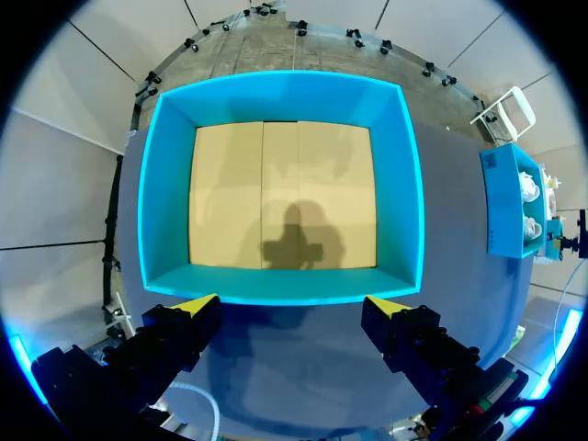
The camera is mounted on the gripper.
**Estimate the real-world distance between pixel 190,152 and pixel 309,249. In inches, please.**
The distance is about 11.6 inches.

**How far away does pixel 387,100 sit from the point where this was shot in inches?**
Maybe 9.4 inches.

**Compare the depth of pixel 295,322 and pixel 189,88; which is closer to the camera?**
I'd say pixel 189,88.

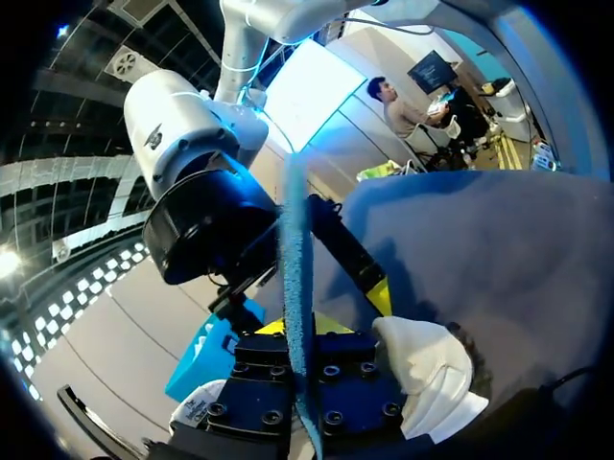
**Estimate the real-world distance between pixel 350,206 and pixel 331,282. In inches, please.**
The distance is about 16.2 inches.

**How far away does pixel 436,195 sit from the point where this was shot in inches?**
Maybe 13.2 inches.

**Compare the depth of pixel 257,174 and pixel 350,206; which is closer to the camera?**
I'd say pixel 350,206.

